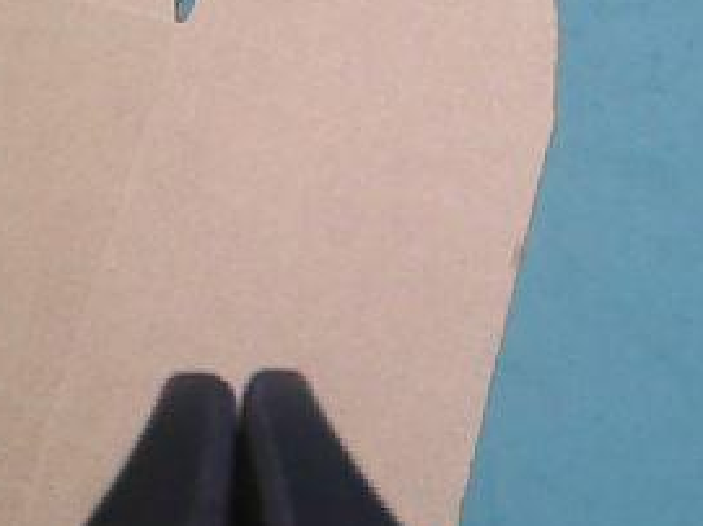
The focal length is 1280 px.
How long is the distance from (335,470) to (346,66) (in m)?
0.25

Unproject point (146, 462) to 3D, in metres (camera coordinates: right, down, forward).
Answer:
(-0.016, 0.015, 0.100)

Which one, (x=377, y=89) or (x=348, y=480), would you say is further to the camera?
(x=377, y=89)

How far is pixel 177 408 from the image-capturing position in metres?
0.11

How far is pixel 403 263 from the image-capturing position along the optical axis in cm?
33.0

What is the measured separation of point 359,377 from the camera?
32.4 centimetres

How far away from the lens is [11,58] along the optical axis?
33.1 centimetres

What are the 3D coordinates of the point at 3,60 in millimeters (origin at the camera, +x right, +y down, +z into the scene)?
(-92, -53, 331)

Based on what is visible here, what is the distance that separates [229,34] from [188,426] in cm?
24.3

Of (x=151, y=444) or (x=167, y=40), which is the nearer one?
(x=151, y=444)

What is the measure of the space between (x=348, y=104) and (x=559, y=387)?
8.8 centimetres

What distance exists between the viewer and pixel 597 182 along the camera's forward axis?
0.34 meters

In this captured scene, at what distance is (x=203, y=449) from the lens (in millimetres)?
102

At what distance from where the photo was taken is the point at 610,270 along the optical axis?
334mm

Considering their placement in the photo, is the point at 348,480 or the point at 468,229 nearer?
the point at 348,480

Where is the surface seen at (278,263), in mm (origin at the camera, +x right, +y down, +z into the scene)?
(-18, 0, 327)

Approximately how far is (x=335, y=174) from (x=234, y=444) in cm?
23.1

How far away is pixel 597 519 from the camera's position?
32.3 centimetres

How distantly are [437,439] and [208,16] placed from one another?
0.12 meters

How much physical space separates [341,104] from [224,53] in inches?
1.34

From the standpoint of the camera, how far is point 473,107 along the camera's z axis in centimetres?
33.9
